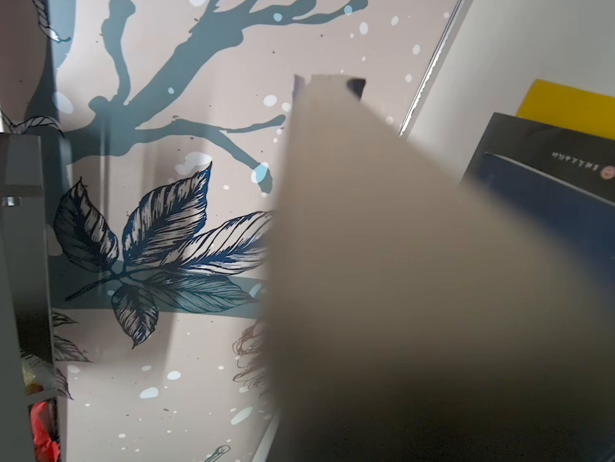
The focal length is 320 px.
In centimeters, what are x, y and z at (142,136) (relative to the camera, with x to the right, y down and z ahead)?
(-18.6, -10.0, 36.8)

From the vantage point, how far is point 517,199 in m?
0.189

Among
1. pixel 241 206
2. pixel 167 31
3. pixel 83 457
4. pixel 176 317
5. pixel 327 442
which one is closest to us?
pixel 327 442

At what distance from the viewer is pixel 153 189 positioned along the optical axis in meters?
0.406

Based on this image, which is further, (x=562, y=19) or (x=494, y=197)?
(x=562, y=19)

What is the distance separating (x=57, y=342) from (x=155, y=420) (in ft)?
0.861

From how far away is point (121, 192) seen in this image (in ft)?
1.312

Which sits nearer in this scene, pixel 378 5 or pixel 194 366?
pixel 378 5

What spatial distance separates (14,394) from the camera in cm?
30.5

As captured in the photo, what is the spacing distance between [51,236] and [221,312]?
0.821 feet

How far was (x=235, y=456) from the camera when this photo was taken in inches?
31.45

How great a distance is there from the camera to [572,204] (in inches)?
6.38

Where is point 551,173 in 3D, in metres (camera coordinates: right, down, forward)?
(0.143, -0.031, 0.185)

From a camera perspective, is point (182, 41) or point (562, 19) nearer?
point (562, 19)

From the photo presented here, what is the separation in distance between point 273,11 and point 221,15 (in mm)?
53

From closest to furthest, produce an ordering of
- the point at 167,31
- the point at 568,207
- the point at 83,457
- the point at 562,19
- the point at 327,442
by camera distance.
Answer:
the point at 327,442 < the point at 568,207 < the point at 562,19 < the point at 167,31 < the point at 83,457

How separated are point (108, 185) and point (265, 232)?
204mm

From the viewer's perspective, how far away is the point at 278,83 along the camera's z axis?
0.367 metres

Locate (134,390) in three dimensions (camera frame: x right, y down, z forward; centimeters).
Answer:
(-31.5, 27.2, 60.0)

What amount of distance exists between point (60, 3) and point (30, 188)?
0.164 meters

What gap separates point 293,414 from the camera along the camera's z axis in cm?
6.7

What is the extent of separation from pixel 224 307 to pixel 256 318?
61 mm

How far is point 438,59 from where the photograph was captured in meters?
0.362
